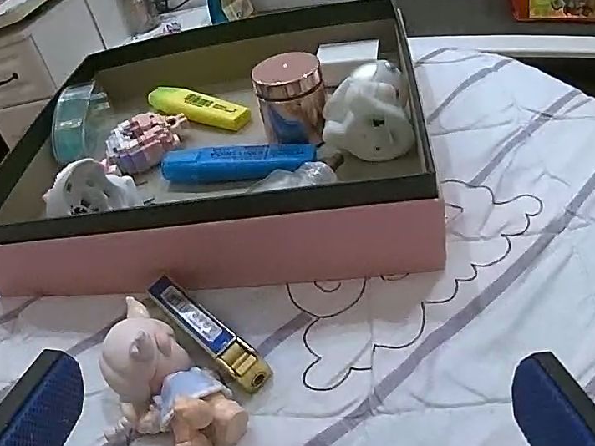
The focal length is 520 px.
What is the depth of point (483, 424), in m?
0.18
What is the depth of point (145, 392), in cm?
20.8
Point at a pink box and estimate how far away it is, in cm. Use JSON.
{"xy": [221, 244], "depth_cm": 24.5}
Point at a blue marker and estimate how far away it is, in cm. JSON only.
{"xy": [238, 163], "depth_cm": 31.8}
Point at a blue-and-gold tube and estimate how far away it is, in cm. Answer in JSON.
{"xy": [209, 337], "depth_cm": 22.6}
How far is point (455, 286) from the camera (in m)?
0.23
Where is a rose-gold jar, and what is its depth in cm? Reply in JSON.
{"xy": [288, 98], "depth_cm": 31.1}
